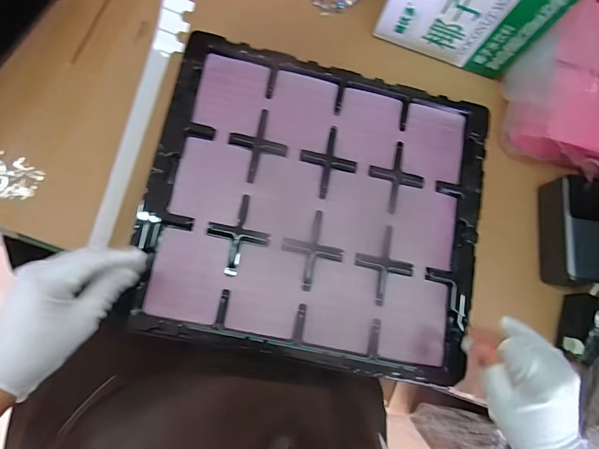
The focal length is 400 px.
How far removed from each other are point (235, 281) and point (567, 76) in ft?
1.439

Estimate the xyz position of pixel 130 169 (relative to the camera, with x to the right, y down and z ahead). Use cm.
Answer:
(-18.1, -5.9, 43.4)

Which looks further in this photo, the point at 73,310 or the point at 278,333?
the point at 278,333

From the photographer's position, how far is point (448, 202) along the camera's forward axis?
47.9cm

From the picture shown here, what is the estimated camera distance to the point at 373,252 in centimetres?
45.1

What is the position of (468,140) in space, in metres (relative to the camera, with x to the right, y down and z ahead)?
(0.205, -0.101, 0.498)

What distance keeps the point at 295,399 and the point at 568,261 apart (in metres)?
0.362

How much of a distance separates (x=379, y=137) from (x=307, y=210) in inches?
5.01

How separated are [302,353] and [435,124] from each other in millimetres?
315

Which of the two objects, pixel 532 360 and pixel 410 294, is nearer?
pixel 532 360

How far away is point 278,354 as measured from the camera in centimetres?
40.9

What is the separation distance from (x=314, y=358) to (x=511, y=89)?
0.420m

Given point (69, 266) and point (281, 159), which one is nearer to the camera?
point (69, 266)

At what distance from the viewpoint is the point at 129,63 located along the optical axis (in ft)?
1.652

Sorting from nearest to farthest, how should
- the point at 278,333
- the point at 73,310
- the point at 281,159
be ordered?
the point at 73,310
the point at 278,333
the point at 281,159

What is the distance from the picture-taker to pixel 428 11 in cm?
49.3

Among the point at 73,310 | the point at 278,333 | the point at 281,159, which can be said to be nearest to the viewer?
the point at 73,310

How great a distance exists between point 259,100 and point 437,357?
34.8cm

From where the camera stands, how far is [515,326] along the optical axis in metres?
0.396

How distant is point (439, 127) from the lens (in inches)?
19.73

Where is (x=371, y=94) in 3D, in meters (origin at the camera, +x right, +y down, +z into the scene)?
(0.086, -0.156, 0.492)

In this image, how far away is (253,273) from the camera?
42.9 cm

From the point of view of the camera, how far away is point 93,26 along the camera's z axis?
0.501 m
